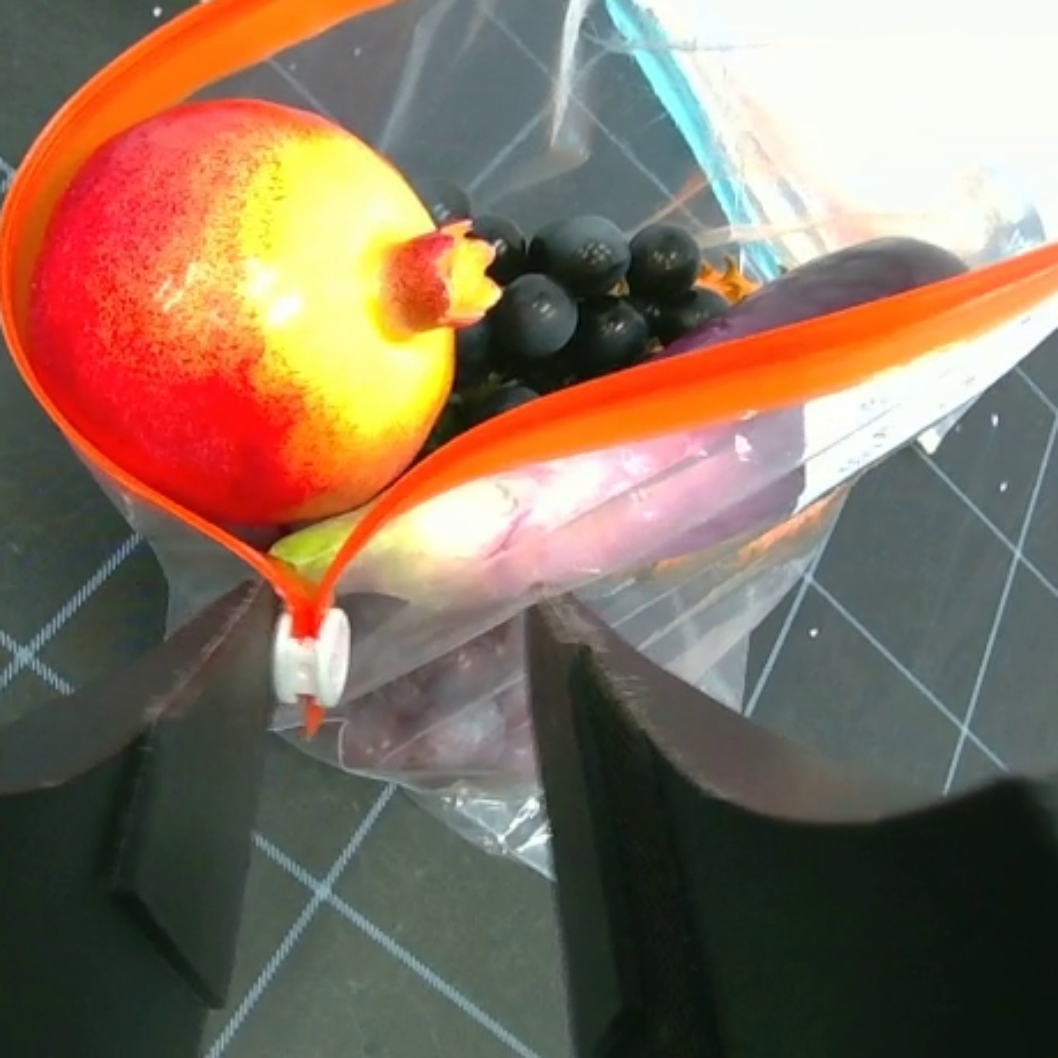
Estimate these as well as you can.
Input: Where would the white slider @ (312, 667) land, top or bottom, once the image is given a quarter-turn clockwise?
Output: top
Input: Treating the picture as a map oriented with south at the top, which is further south: the food @ (252, 296) or the white slider @ (312, 667)?
Output: the food
